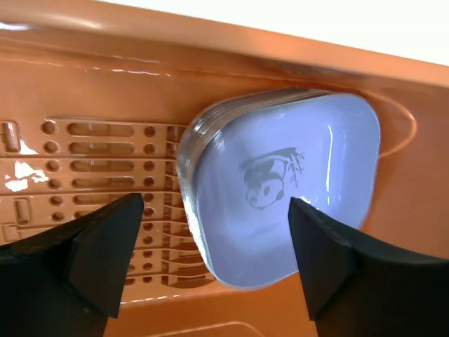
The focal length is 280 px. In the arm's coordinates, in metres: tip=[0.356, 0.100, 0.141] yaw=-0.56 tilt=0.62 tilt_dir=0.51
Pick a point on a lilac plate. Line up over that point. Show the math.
Lilac plate: pixel (280, 186)
Spot straight below the gripper: (201, 183)
Offset right in the picture ≈ 0.071 m
Offset up in the picture ≈ -0.021 m
Picture right, in the arm's axes = (cos(yaw), sin(yaw)) = (cos(-0.56), sin(-0.56)) = (0.847, -0.531)
Picture up, in the arm's axes = (-sin(yaw), cos(yaw)) = (0.531, 0.847)
Move = offset right × picture right + offset up × picture up = 0.071 × (0.847, -0.531) + (-0.021) × (0.531, 0.847) = (0.049, -0.055) m
Goal = tip + move = (0.356, 0.100) + (0.049, -0.055) = (0.405, 0.045) m
Distance to move = √(0.049² + (-0.055)²) = 0.074 m
Lined up before the move (within 0.02 m)? 0.074 ≥ 0.02, so no
